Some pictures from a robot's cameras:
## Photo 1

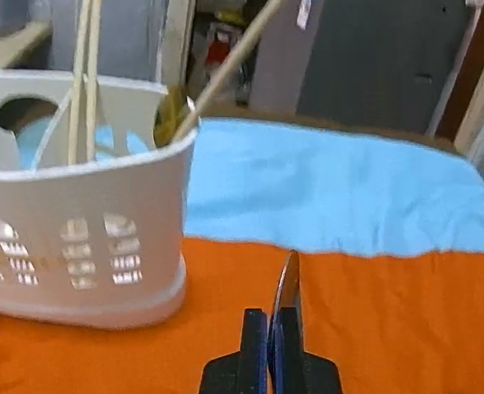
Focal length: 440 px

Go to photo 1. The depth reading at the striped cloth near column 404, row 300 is 305 mm.
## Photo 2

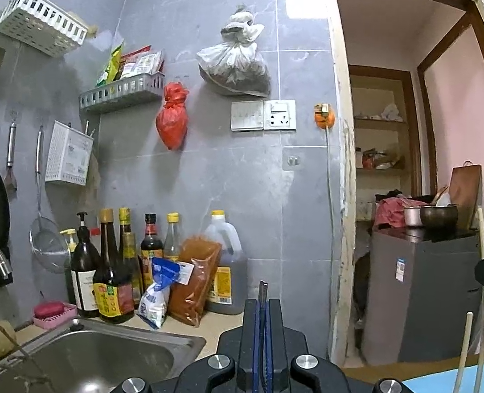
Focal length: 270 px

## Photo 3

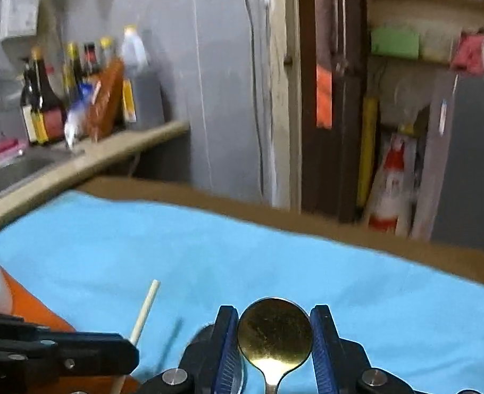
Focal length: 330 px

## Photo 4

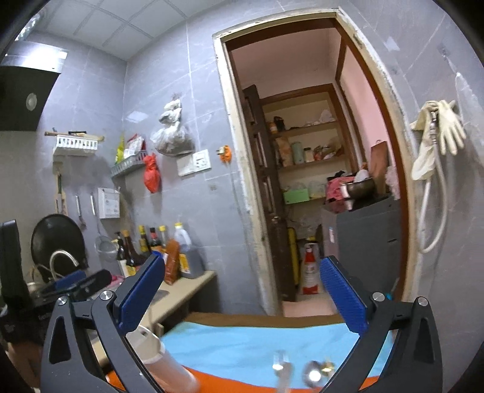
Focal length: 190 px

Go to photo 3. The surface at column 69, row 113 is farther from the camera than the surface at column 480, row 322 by 562 mm.
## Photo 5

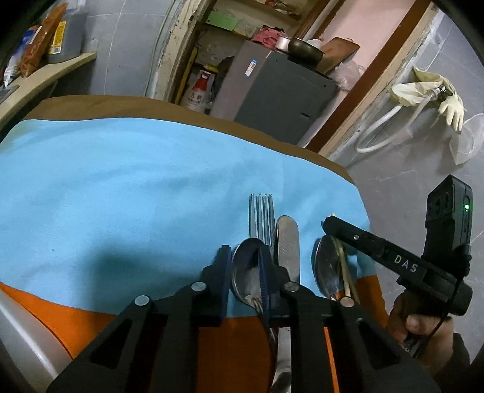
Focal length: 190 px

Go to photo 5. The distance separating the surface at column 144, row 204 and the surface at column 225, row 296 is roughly 72 mm.
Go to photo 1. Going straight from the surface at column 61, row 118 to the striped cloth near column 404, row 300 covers 263 mm.
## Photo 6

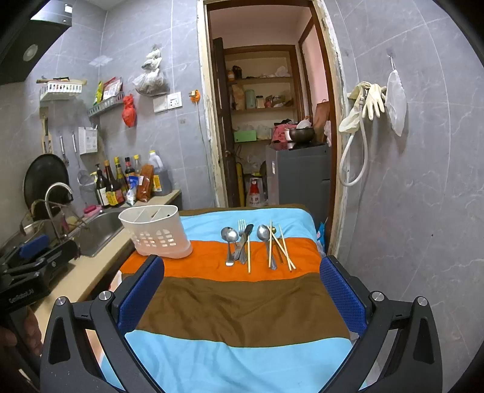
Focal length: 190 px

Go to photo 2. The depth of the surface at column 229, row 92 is 716 mm.
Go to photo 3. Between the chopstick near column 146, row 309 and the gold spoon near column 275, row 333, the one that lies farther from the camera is the chopstick.
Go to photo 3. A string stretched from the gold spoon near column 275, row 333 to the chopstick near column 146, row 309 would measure 123 mm.
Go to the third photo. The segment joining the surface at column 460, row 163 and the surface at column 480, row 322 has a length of 802 mm.
